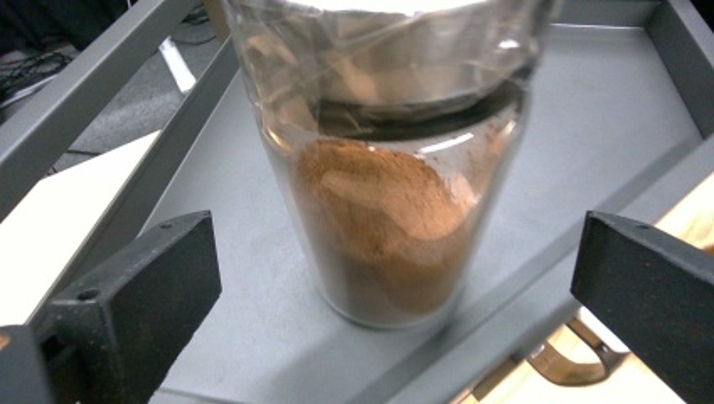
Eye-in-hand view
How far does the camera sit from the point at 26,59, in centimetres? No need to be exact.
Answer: 160 cm
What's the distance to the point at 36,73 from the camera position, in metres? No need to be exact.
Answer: 1.55 m
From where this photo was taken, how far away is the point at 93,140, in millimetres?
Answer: 1289 mm
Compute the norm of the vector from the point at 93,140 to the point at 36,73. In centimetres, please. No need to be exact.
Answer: 60 cm
